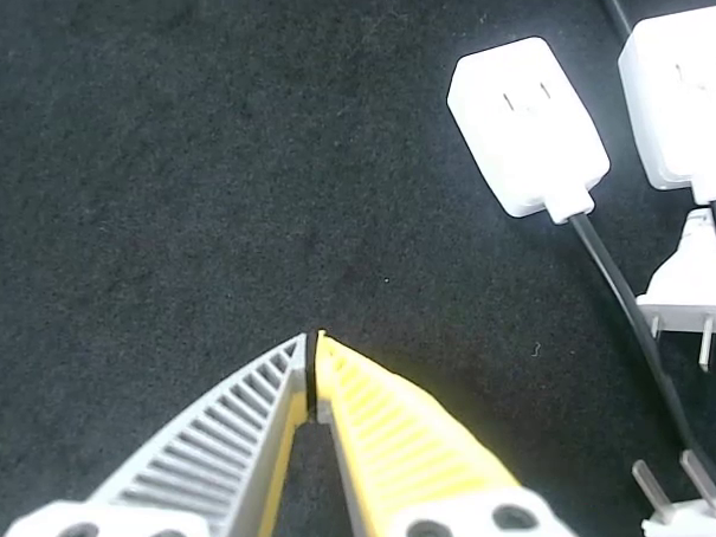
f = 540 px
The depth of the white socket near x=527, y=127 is 15.7 cm.
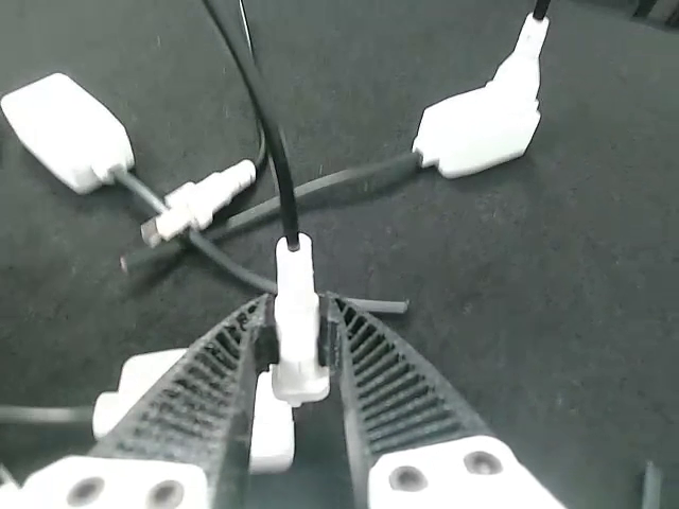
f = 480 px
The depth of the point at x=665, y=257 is 19.6 cm.
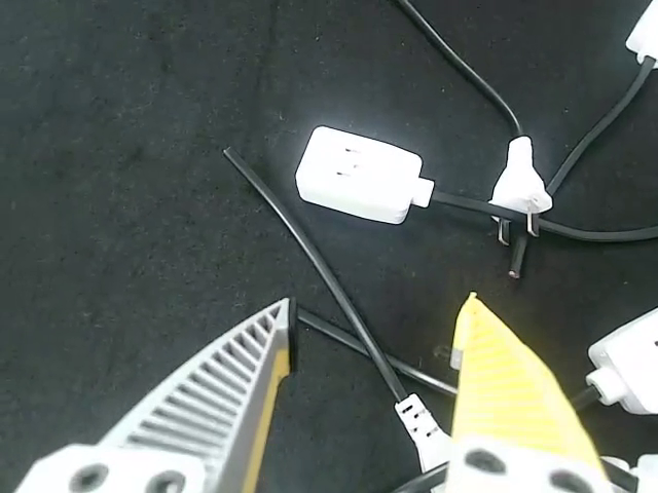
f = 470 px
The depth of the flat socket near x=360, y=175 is 19.4 cm.
